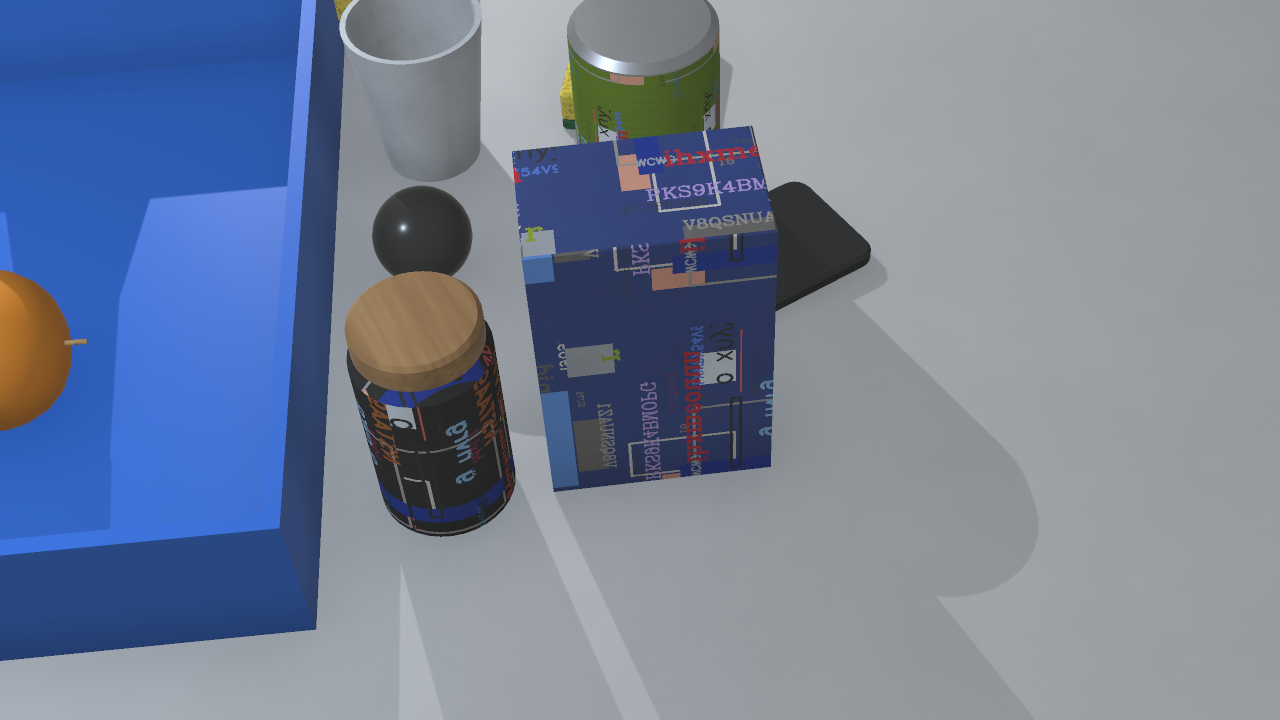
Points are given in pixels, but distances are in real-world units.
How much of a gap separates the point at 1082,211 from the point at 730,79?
213 millimetres

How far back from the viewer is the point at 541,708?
26.04 inches

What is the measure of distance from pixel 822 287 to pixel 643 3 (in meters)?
0.165

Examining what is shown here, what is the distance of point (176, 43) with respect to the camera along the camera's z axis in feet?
3.056

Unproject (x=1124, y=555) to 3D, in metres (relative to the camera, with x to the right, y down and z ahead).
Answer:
(0.209, 0.084, 0.698)

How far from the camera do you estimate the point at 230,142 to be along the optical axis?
89.7cm

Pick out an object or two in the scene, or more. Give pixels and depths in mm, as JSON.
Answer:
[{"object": "jar", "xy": [431, 402], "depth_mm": 645}, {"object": "ball", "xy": [422, 232], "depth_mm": 786}]

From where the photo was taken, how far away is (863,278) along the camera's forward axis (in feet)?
2.667

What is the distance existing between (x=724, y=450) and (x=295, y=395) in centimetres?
19.0

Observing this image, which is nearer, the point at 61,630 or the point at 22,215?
the point at 61,630

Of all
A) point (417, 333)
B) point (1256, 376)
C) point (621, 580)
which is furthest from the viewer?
point (1256, 376)

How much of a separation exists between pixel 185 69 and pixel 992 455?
518 millimetres

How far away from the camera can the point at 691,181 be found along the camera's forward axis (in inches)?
25.35

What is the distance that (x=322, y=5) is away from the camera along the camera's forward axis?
0.881 m

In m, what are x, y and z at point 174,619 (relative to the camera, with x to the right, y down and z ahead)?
(-0.195, 0.108, 0.675)

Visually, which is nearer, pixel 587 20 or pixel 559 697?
pixel 559 697

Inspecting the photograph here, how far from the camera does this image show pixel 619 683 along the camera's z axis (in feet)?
2.190

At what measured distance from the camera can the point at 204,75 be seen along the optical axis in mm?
937
